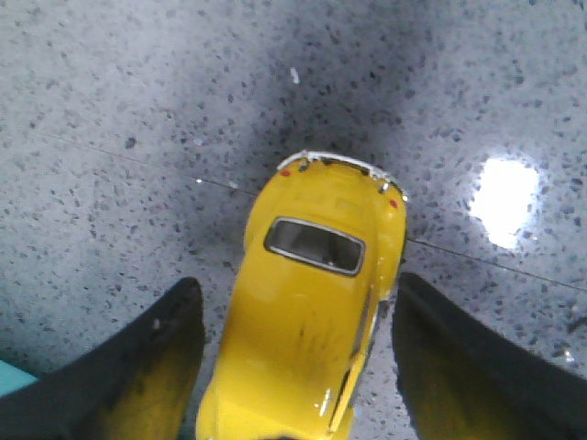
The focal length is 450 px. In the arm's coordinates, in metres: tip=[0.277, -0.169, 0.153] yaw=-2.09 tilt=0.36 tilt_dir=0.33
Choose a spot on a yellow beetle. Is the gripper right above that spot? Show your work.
Yellow beetle: pixel (325, 236)
Where the gripper would land: (292, 330)
Error right in the image: about 0.006 m
Error up in the image: about 0.025 m
Image right, in the arm's axes = (cos(yaw), sin(yaw)) = (cos(-2.09), sin(-2.09)) = (-0.496, -0.868)
Image up, in the arm's axes = (-sin(yaw), cos(yaw)) = (0.868, -0.496)
Move = error right * image right + error up * image up = 0.006 * (-0.496, -0.868) + 0.025 * (0.868, -0.496) = (0.019, -0.018) m
New position = tip + move = (0.277, -0.169) + (0.019, -0.018) = (0.296, -0.187) m
Distance to move = sqrt(0.019^2 + (-0.018)^2) = 0.026 m
Lined up (within 0.02 m)? 0.026 >= 0.02, so no
